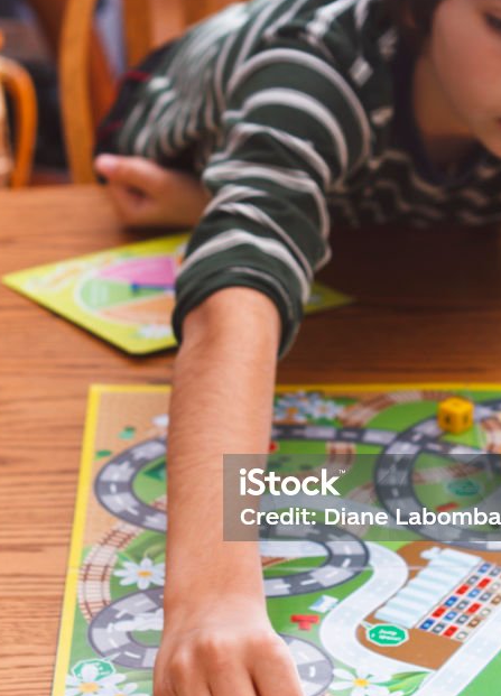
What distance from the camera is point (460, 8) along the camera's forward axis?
33.5 inches

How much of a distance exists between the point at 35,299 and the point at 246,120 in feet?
0.61

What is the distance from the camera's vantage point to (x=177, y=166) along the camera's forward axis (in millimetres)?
1070

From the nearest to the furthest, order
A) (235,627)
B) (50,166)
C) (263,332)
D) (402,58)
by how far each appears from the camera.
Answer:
(235,627) < (263,332) < (402,58) < (50,166)

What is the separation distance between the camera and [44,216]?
1002 millimetres

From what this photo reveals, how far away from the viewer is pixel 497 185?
1.00m

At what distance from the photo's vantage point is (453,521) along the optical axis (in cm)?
67

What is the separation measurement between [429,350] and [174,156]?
328 millimetres

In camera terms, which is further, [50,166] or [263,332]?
[50,166]

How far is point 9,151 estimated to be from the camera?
6.68 feet

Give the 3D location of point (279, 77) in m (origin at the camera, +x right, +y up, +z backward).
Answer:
(0.02, 0.18, -0.86)

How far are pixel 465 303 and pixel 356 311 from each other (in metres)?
0.08

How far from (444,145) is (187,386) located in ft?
1.30

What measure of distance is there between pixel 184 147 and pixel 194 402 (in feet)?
1.36

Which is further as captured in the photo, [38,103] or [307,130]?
[38,103]

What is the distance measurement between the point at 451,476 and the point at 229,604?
188 millimetres

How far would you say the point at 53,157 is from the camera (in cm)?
217

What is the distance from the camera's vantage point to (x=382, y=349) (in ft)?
2.75

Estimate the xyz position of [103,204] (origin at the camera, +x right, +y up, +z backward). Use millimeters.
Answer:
(-115, 112, -1024)

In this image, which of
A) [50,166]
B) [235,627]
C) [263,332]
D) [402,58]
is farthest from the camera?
[50,166]

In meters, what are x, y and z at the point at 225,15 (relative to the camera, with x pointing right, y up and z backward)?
(-0.02, 0.29, -1.12)

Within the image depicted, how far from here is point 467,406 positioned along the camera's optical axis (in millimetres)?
746

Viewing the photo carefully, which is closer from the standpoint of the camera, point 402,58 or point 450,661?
point 450,661
